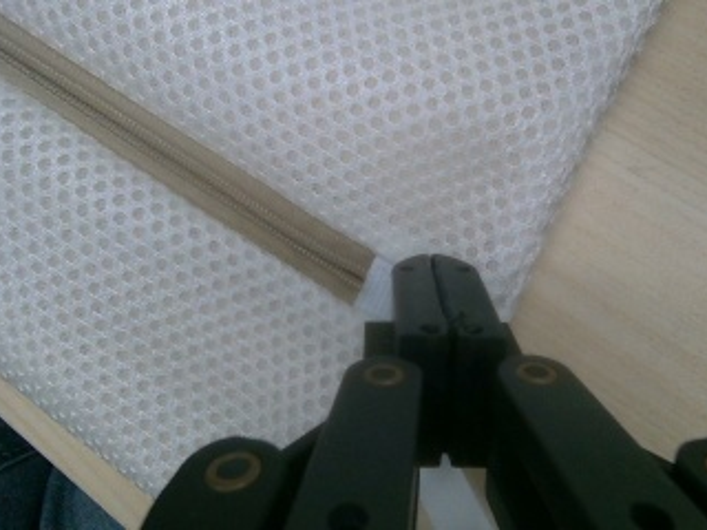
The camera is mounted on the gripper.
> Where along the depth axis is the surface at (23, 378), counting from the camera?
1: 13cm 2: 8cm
1
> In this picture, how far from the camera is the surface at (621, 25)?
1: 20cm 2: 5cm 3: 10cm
3
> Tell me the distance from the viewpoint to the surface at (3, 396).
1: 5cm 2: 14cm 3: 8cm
2
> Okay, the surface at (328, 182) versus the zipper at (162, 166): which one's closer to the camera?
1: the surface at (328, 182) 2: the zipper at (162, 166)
1
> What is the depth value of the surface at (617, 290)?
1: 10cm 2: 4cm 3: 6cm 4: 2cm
1
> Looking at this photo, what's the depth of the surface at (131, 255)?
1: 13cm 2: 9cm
1
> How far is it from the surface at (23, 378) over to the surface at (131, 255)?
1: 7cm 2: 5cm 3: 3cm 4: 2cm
2
